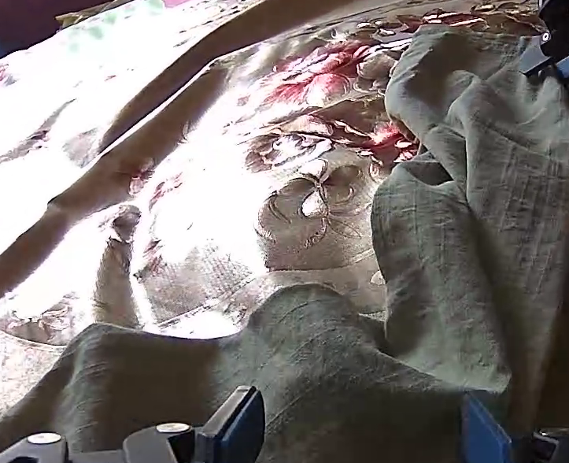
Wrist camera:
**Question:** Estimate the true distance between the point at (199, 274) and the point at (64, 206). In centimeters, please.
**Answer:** ~15.5 cm

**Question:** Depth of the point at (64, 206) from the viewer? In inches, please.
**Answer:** Maybe 15.4 in.

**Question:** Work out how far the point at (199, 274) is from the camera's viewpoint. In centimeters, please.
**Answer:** It's roughly 29.3 cm from the lens.

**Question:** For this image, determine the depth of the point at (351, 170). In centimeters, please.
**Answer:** 31.6 cm.

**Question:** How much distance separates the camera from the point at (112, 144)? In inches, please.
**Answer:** 17.4 in or so.

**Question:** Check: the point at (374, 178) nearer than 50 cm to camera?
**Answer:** Yes.

